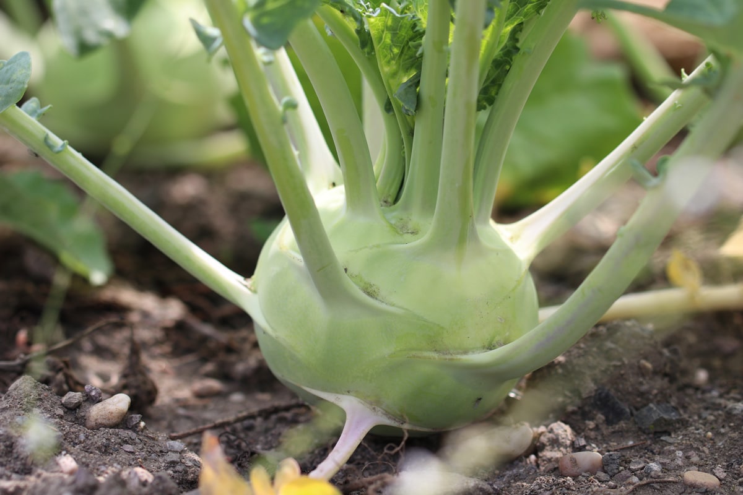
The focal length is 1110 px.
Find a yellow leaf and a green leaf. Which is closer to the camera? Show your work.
Yellow leaf: pixel (683, 271), depth ≈ 39.3 cm
Green leaf: pixel (566, 125), depth ≈ 54.0 cm
Comparison: 39.3 < 54.0
Closer: yellow leaf
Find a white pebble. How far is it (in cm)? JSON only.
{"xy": [108, 412], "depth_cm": 32.1}
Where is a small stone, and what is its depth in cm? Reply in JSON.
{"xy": [657, 417], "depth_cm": 34.6}
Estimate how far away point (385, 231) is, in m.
0.315
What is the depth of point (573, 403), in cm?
35.7
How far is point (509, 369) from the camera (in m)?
0.303
